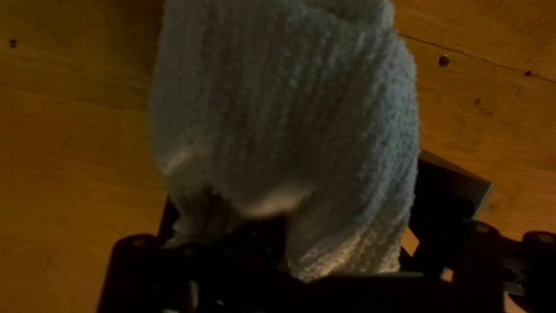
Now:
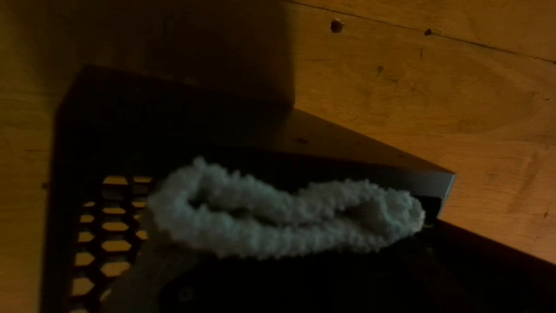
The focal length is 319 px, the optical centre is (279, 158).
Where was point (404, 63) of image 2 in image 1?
[500, 99]
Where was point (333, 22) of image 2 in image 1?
[442, 57]
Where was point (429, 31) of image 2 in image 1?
[529, 72]
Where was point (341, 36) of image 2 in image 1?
[446, 70]
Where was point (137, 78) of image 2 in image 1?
hidden
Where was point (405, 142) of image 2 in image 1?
[490, 171]
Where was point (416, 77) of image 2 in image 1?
[510, 113]
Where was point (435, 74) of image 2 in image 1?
[529, 111]
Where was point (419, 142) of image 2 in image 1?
[504, 173]
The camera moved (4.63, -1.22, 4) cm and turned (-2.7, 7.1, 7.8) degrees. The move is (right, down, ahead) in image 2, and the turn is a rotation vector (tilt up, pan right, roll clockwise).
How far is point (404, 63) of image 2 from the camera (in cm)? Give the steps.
Same point in image 1: (500, 99)
Lens distortion: small
Without the rotation = (500, 99) rotated by (2.7, -7.1, -7.8) degrees = (438, 63)
Shift in x = 438 - 404 = 34 px
Pixels from centre = 438 - 279 = 159 px
Depth = (focal length * move right - pixels from centre * move ahead) / shift = (319 * 4.63 - 159 * 4) / 34 = (1476.97 - 636) / 34 = 840.97 / 34 = 24.7 cm
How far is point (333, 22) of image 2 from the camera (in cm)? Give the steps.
Same point in image 1: (442, 57)
Lens distortion: small
Without the rotation = (442, 57) rotated by (2.7, -7.1, -7.8) degrees = (382, 28)
Shift in x = 382 - 333 = 49 px
Pixels from centre = 382 - 279 = 103 px
Depth = (focal length * move right - pixels from centre * move ahead) / shift = (319 * 4.63 - 103 * 4) / 49 = (1476.97 - 412) / 49 = 1064.97 / 49 = 21.7 cm
